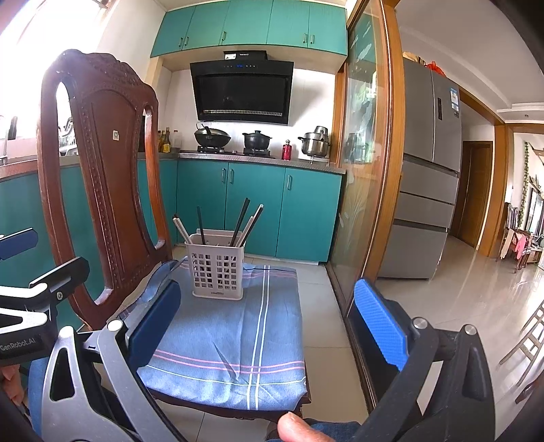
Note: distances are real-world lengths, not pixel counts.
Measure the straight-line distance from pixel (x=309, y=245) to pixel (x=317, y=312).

~0.61 metres

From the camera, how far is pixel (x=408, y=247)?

~1.37 metres

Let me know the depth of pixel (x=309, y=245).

~1.62 metres

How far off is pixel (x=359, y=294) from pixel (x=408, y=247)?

~1.65 metres

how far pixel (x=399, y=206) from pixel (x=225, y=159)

~1.33 metres

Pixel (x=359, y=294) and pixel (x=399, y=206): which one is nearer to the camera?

pixel (x=359, y=294)

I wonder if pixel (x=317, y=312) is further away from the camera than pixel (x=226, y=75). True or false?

false

